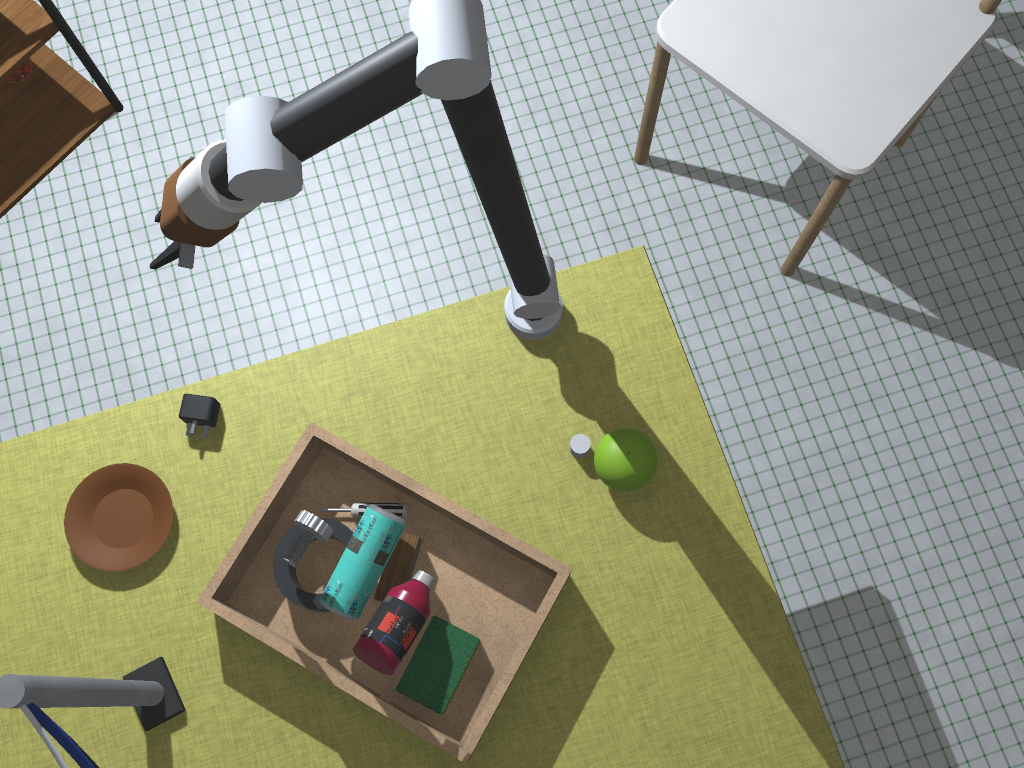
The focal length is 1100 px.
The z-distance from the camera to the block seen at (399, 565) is 1.38 m.
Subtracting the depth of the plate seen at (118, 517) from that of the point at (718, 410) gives 0.69 m.
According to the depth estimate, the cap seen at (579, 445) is 1.44 m from the camera.
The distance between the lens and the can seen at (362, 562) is 1.32 m.
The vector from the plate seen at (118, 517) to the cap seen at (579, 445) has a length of 0.61 m.
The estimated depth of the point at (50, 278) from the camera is 2.23 m.
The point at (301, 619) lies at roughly 1.41 m from the camera.
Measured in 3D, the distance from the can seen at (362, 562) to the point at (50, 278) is 1.26 m.
